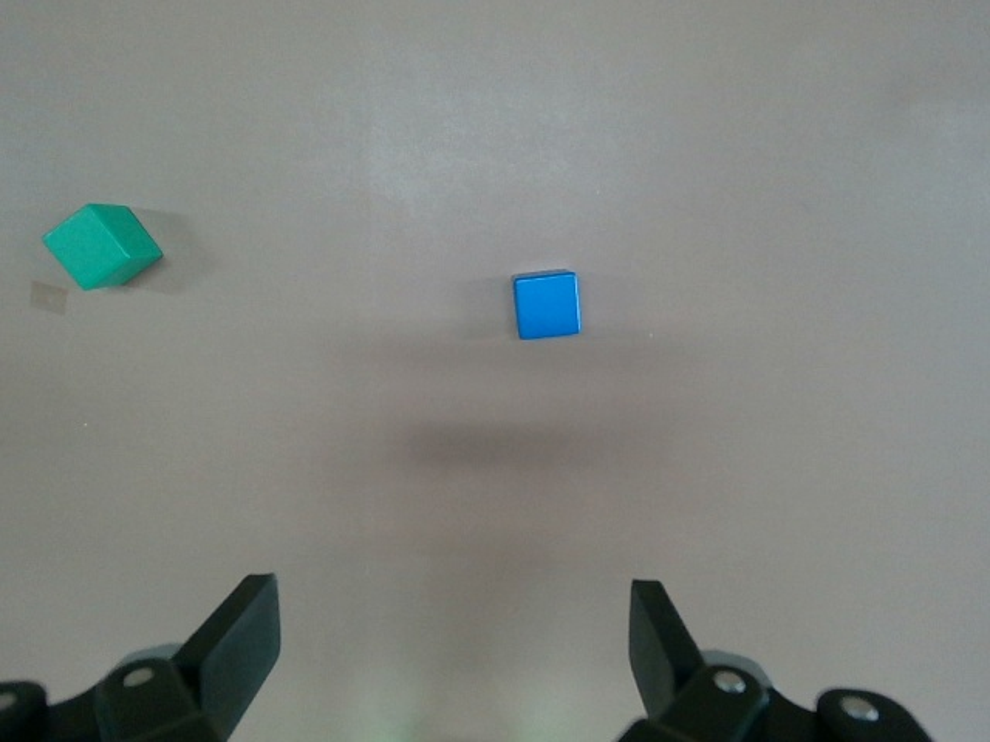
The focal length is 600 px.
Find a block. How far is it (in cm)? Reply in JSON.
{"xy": [101, 243], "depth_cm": 45.6}
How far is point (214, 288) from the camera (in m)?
0.517
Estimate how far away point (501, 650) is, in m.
0.611
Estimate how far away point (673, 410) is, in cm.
55.1
